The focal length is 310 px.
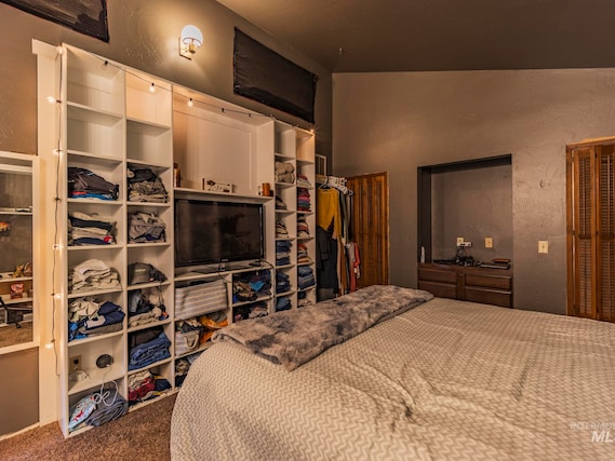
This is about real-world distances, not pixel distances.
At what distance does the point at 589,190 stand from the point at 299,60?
3.14m

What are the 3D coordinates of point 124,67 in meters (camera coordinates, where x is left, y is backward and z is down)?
(1.25, -2.11, -1.11)

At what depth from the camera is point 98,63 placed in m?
2.03

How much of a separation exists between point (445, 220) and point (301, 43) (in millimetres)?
2634

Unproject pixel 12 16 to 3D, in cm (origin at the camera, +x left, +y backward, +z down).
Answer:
(178, -185, -129)

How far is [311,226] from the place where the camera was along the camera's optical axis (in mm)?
3515

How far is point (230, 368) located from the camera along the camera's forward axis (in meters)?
1.27

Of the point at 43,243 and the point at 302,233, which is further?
the point at 302,233

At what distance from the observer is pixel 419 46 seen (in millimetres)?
2995

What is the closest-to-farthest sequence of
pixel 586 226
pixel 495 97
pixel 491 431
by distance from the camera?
pixel 491 431 → pixel 586 226 → pixel 495 97

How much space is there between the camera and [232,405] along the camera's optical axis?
1122 millimetres

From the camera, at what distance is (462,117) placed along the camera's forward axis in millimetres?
3240

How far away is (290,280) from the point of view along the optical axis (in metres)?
3.26

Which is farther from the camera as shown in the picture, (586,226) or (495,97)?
(495,97)

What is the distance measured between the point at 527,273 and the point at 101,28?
3.97 metres

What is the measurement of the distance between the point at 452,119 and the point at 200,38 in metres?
2.55

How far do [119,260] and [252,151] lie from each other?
1.63 m

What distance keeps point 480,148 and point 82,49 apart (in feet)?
11.2

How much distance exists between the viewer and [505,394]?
102cm

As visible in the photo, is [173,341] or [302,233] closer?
[173,341]

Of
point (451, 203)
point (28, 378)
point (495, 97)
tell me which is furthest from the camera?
point (451, 203)

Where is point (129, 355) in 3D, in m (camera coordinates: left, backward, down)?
(1.23, -2.13, 0.86)

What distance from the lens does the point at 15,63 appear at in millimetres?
1871
